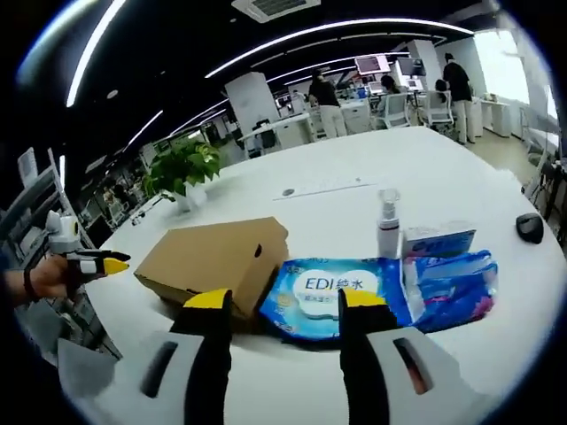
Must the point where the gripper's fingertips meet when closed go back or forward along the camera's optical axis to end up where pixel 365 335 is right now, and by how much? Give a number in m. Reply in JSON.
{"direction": "back", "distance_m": 0.069}

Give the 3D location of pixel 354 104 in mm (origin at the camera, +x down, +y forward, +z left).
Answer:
(-1662, 2488, -1118)

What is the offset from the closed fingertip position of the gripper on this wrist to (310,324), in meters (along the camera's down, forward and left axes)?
(0.078, 0.058, -0.019)

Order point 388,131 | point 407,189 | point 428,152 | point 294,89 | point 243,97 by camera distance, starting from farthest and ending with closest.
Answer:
point 294,89 > point 243,97 > point 388,131 > point 428,152 > point 407,189

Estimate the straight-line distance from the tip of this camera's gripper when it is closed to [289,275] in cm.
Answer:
13.6

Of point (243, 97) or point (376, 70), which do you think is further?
point (243, 97)

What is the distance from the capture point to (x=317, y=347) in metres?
0.180

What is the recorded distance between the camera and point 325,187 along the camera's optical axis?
520 millimetres

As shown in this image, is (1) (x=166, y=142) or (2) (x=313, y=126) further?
(1) (x=166, y=142)

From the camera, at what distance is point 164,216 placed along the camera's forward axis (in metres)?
0.854

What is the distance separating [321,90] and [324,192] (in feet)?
7.808

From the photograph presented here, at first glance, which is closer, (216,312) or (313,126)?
(216,312)

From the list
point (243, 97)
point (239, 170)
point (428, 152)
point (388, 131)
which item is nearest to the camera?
point (428, 152)

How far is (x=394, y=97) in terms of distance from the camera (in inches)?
69.08

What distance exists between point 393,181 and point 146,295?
0.712 m

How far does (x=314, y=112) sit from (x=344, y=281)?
9.459 ft

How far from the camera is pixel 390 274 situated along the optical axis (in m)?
0.194

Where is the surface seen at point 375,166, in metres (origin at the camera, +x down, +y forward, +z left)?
(-0.137, 0.530, -0.286)

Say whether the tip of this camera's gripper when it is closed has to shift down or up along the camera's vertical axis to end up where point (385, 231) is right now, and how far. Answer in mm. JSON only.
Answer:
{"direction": "up", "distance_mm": 28}

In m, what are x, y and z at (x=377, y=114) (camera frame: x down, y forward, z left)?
(-1.278, 2.061, -1.260)

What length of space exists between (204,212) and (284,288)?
0.537m

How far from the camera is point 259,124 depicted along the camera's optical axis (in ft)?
15.959

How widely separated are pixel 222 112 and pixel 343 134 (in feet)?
14.843

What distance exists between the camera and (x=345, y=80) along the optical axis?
189.96 inches

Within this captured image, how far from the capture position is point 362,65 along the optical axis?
210.7 cm

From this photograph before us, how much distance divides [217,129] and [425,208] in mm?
6386

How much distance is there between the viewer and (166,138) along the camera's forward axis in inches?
200.46
